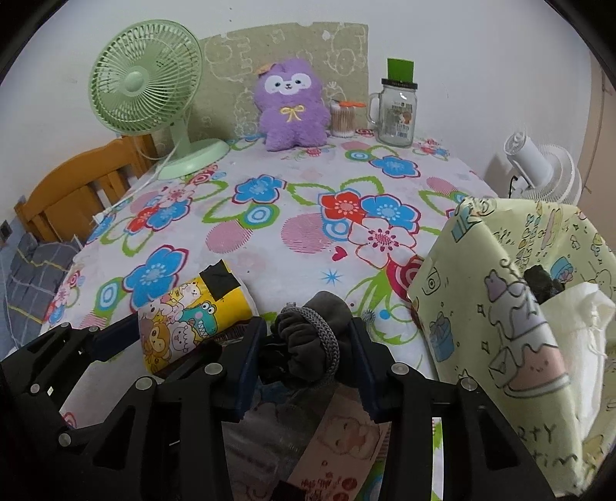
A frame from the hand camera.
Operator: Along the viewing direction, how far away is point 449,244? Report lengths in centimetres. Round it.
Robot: Approximately 11 centimetres
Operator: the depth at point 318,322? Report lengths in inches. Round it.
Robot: Approximately 4 inches
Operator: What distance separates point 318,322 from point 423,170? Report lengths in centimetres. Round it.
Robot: Approximately 34 centimetres
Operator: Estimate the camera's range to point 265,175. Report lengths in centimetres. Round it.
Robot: Approximately 34 centimetres
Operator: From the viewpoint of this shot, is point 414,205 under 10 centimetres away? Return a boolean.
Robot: False
